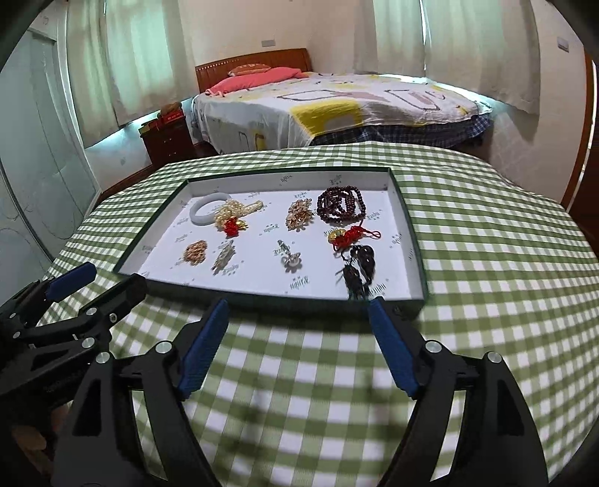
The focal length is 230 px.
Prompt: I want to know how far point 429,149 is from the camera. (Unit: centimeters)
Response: 44.8 cm.

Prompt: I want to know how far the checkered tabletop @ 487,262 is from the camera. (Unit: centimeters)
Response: 19.8 cm.

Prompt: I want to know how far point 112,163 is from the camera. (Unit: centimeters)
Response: 177.3 cm.

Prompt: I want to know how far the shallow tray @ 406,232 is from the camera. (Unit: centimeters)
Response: 21.8 cm.

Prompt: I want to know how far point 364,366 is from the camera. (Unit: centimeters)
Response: 15.2 cm.

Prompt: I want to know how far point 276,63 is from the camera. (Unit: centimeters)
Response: 208.5 cm.

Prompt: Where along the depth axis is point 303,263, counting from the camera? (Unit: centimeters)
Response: 23.5 cm.

